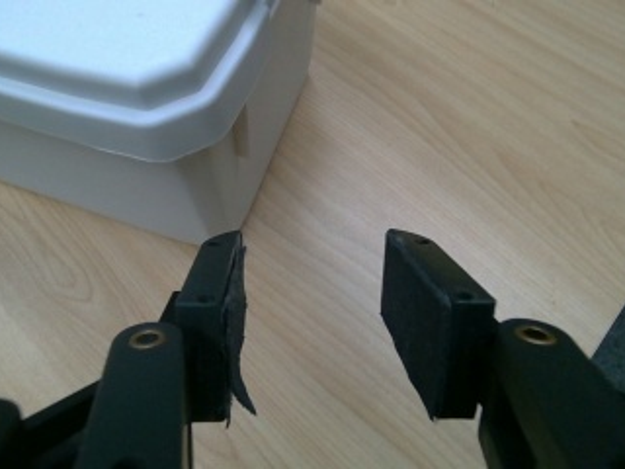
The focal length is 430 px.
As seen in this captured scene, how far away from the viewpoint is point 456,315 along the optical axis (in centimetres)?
7.3

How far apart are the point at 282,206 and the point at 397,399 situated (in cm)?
12.3

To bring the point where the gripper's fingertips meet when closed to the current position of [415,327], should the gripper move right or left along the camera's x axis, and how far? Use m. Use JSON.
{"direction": "right", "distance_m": 0.021}

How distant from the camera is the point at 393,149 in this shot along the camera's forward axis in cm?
27.5

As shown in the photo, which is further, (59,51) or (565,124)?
(565,124)

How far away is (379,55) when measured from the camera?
30.4cm

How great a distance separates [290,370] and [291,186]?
10.8 cm

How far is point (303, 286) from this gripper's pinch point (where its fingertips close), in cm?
12.6

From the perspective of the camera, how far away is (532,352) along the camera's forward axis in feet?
0.220

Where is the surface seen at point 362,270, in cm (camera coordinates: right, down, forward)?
(2.8, 2.0, 24.2)

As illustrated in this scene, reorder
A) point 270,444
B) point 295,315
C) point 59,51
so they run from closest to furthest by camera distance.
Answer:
point 59,51 < point 270,444 < point 295,315

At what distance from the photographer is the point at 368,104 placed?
288 mm

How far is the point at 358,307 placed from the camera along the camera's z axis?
23.4 centimetres

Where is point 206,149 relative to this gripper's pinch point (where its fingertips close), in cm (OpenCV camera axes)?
(-3.7, -3.6, 3.5)

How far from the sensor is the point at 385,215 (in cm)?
25.7

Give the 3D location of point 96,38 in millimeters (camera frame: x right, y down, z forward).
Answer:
(-61, -55, 114)

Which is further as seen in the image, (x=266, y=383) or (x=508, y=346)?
(x=266, y=383)

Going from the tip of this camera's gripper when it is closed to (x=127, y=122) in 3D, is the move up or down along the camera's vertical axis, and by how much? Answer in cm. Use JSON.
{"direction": "up", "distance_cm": 3.8}

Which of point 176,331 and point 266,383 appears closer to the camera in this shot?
point 176,331

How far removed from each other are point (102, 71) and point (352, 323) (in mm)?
170

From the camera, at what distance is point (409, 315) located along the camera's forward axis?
9.0 cm

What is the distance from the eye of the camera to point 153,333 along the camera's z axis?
0.069 meters

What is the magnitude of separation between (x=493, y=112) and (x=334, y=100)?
105 millimetres

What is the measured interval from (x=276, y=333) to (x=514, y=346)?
169 mm

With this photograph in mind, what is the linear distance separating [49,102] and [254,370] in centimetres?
15.5

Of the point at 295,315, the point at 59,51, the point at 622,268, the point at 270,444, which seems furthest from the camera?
the point at 622,268

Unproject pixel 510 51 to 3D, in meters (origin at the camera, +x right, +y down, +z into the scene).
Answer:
(0.140, -0.130, 0.312)
